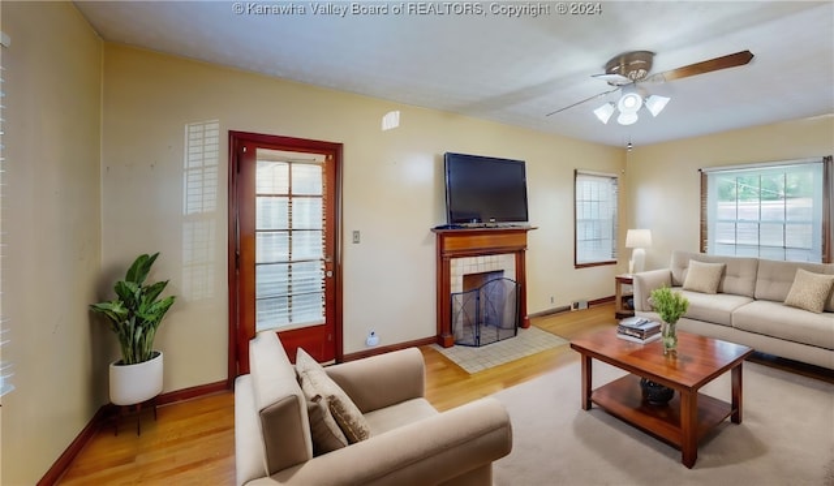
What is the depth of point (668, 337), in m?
2.33
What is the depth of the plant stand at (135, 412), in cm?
237.5
